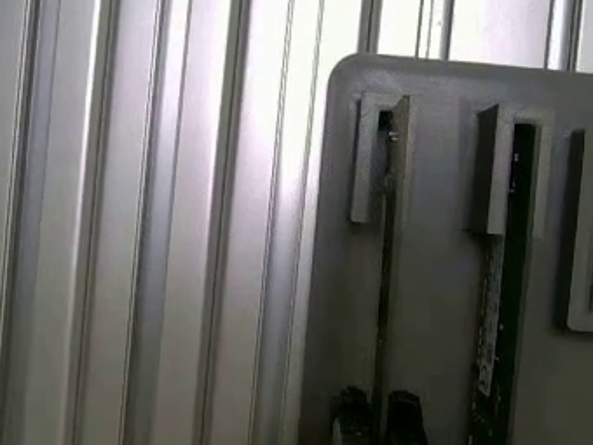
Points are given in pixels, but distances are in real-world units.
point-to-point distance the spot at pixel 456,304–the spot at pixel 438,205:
0.03 m
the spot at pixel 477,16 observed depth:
0.21 m
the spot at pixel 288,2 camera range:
0.21 m
